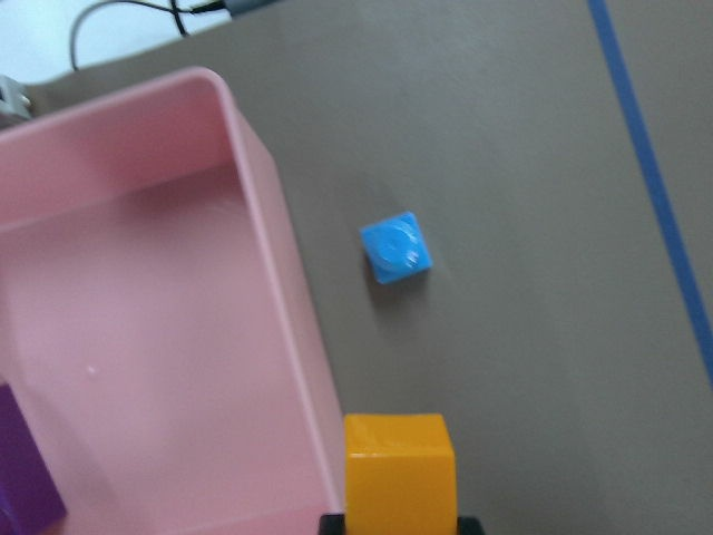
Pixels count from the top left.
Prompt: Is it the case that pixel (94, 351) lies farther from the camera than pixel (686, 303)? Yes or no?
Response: yes

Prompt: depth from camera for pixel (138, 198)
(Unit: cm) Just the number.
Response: 35.0

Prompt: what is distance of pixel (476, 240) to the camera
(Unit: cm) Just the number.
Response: 31.7

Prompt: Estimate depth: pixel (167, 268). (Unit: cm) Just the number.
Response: 34.2

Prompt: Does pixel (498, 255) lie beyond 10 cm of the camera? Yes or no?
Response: yes

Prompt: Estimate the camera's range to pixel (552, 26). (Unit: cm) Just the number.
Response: 32.5

